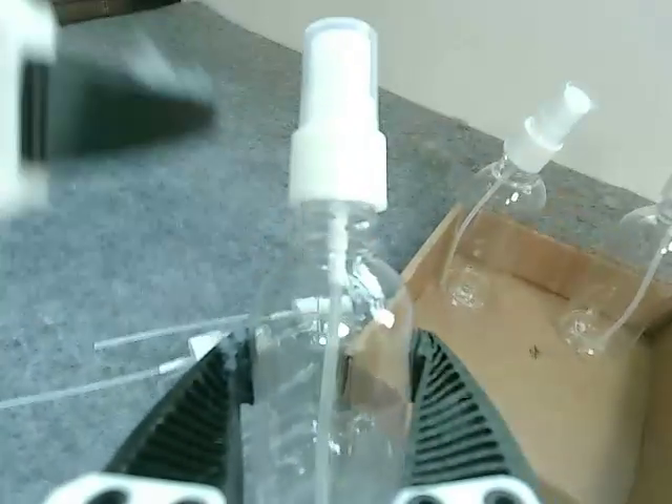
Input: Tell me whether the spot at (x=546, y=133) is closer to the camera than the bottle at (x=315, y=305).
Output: No.
